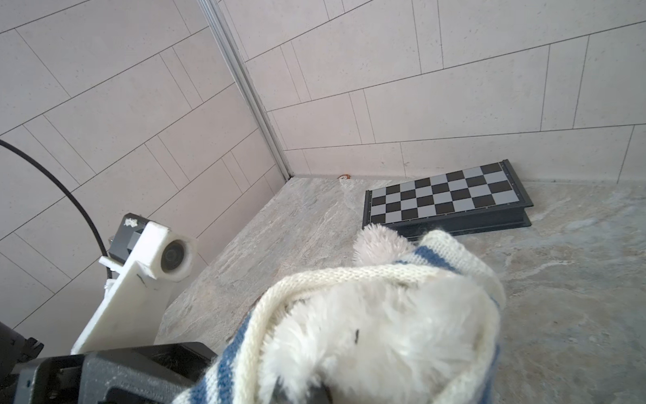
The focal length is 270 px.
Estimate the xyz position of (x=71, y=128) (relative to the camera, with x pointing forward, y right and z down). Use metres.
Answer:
(0.523, -0.518, -0.141)

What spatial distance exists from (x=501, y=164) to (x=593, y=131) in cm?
11.1

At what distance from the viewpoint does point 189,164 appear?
702 millimetres

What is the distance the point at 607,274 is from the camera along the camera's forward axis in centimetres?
36.3

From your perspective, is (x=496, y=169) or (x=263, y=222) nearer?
(x=496, y=169)

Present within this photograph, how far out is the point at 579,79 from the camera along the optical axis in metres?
0.448

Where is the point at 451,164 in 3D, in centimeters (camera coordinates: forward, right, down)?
(61.6, 26.4, -6.8)

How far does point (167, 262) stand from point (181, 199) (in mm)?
586

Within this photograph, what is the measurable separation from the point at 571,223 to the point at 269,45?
0.674 m

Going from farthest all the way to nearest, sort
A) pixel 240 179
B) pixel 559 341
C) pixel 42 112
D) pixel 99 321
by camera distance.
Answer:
pixel 240 179
pixel 42 112
pixel 559 341
pixel 99 321

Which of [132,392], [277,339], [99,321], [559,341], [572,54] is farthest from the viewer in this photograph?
[572,54]

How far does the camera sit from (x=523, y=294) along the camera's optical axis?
14.65 inches

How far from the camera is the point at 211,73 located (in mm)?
739

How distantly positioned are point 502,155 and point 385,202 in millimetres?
221

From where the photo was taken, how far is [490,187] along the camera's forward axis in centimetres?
48.8

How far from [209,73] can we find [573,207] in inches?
31.63

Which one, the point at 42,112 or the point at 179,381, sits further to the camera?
the point at 42,112

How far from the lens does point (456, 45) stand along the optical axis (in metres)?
0.501

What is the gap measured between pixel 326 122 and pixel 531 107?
1.345ft

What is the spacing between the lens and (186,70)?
2.268ft

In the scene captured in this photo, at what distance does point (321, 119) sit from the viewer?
2.433ft

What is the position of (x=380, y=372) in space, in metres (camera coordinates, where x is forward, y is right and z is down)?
(0.077, 0.016, 0.047)
